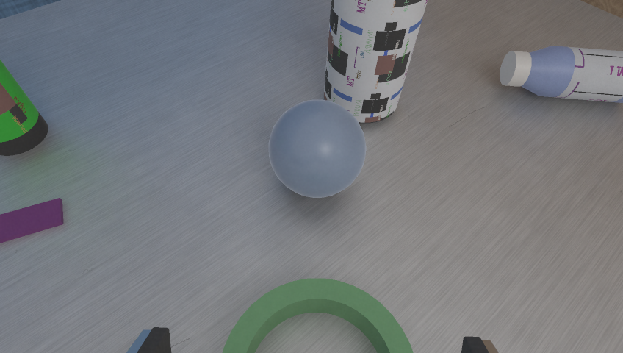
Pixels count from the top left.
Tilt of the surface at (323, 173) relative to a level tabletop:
66°
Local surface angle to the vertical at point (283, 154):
28°
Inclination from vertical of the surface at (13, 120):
0°
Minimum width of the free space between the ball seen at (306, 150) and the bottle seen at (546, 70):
0.164m
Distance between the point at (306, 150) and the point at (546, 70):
0.236m
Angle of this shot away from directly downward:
37°
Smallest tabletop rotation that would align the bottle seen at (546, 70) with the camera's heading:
88°
